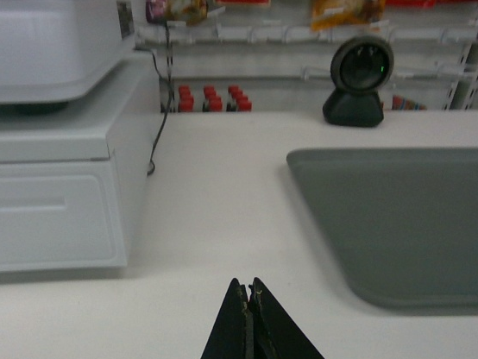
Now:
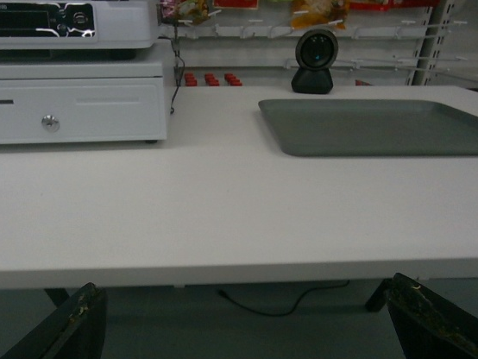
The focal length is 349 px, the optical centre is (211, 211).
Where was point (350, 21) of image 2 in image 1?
[385, 20]
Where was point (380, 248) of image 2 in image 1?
out of view
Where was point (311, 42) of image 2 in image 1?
[354, 56]
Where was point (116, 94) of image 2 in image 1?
[15, 196]
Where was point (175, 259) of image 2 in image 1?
out of view
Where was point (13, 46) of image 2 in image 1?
out of view
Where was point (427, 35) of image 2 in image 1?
out of view
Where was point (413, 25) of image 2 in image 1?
[461, 26]
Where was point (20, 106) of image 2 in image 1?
out of view
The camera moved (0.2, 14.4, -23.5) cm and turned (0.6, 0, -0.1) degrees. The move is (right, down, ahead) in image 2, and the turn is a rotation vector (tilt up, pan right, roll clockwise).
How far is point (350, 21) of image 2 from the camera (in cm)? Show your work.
Same point in image 1: (385, 20)
Lens distortion: small
Corrected for the turn = (385, 20) rotated by (-0.6, 0, 0.1) degrees = (384, 25)
Shift in x = 384 - 350 = 34 px
Pixels from centre = 384 - 211 = 173 px
Depth = (focal length · move right - pixels from centre · move ahead) / shift = (349 · 0.2 - 173 · (-23.5)) / 34 = (69.8 - (-4065.5)) / 34 = 4135.3 / 34 = 121.6 cm
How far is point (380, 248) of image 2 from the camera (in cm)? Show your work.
Same point in image 1: out of view, so can't triangulate
Depth ≈ 29.8 cm
